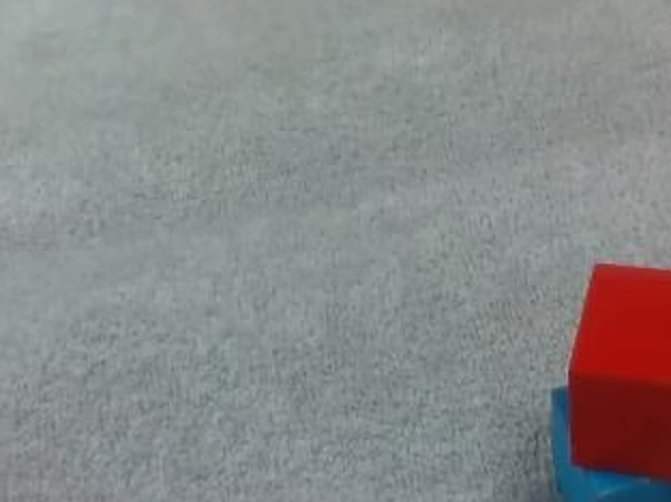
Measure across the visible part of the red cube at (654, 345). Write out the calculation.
Actual span: about 4.7 cm
Edges: (639, 474), (663, 270)
Span in the image = sqrt((663 - 639)^2 + (474 - 270)^2) = 205 px
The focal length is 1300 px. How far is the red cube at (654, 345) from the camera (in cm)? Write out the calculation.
Distance = focal length * actual span / span in the image = 1300 * 4.7 / 205 = 29.8 cm
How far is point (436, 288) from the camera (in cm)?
39.5
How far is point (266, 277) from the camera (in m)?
0.404
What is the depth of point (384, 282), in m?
0.399
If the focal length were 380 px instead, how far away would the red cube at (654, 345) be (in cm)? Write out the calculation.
Distance = focal length * actual span / span in the image = 380 * 4.7 / 205 = 8.7 cm
